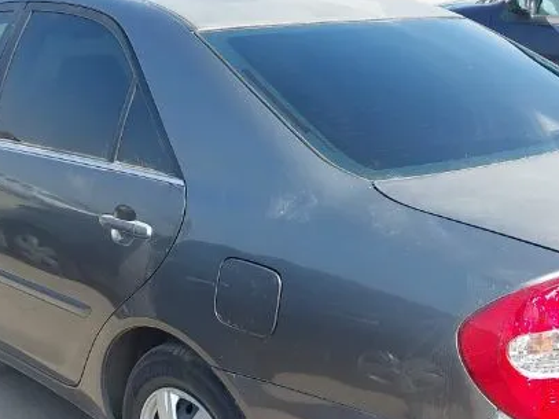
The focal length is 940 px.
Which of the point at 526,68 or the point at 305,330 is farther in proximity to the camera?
the point at 526,68

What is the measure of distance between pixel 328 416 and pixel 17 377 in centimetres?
231

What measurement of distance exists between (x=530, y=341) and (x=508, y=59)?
158 cm

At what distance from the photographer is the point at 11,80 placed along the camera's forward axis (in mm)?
3436

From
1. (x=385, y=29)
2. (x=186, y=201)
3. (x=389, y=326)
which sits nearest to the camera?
(x=389, y=326)

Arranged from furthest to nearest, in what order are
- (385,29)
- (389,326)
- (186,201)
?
(385,29) > (186,201) > (389,326)

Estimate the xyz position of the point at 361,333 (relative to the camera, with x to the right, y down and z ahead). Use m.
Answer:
(0.19, 0.28, 2.09)

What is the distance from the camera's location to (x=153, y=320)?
2615mm

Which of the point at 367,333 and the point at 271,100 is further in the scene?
the point at 271,100

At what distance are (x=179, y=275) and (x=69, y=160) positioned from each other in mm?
728

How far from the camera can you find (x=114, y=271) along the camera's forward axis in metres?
2.74

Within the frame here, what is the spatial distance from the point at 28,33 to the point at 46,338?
1090 millimetres

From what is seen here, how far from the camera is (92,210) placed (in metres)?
2.85

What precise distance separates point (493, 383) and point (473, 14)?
458cm

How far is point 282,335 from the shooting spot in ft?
7.35

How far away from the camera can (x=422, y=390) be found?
6.57 feet

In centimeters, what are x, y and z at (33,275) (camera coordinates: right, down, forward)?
(-81, 22, 312)

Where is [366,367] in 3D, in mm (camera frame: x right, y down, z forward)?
(196, 357, 2089)

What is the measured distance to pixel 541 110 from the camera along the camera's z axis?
2.96 meters

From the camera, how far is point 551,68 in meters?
3.41

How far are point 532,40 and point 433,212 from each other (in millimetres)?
3968

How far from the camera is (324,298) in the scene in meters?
2.16

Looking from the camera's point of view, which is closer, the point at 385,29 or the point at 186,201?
the point at 186,201
